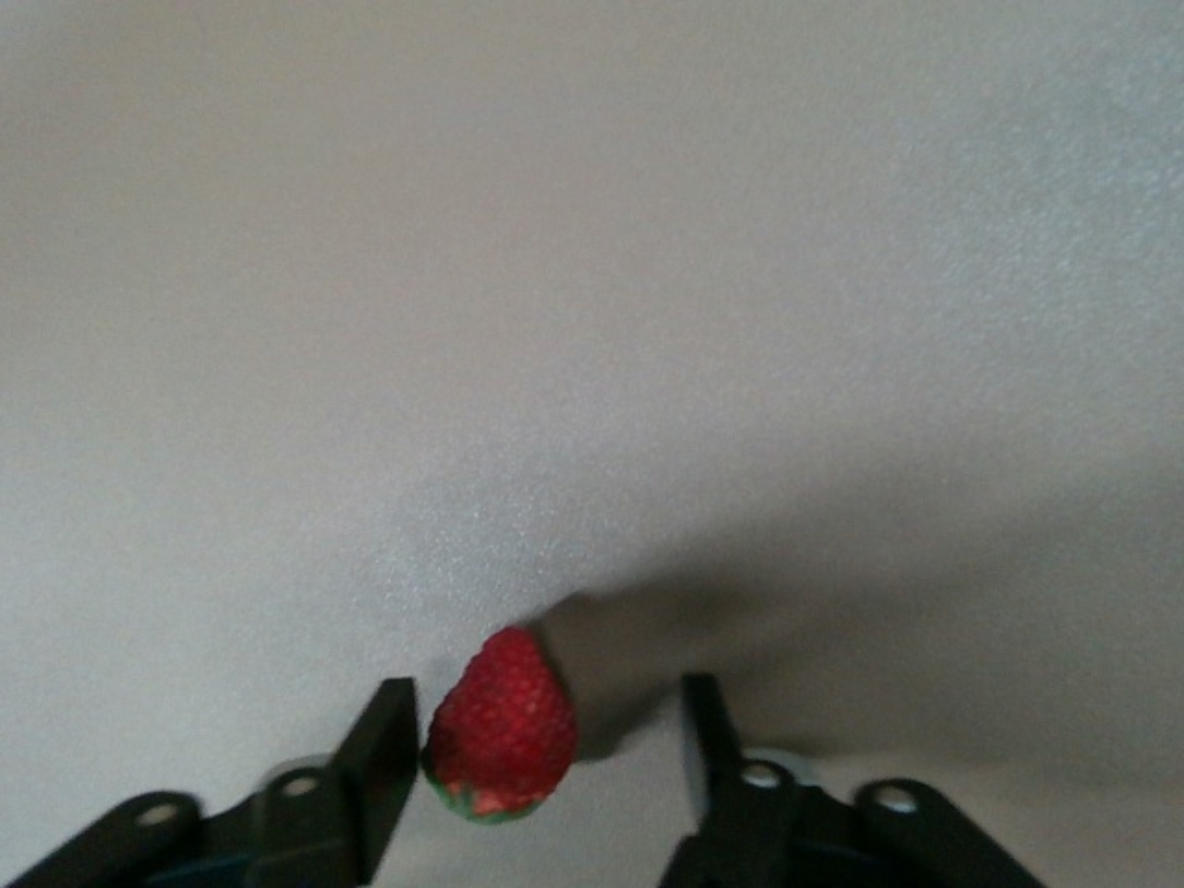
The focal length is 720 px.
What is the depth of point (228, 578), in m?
0.196
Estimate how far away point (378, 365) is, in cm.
17.2
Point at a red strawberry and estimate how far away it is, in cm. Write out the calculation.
Position in the image: (500, 753)
Endpoints: (454, 809), (550, 669)
Apparent size = √((550 - 454)² + (809 - 669)²) = 170 px
True size ≈ 3.2 cm
Distance from the camera = focal length × true size / apparent size = 720 × 3.2 / 170 = 13.6 cm
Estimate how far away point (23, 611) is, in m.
0.220
